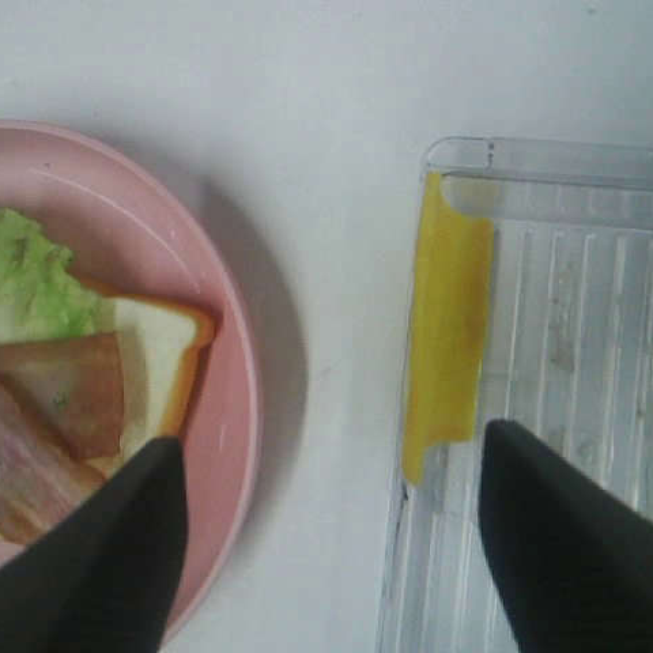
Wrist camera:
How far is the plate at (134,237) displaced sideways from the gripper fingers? left 0.069m
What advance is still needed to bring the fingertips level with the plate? 0.157m
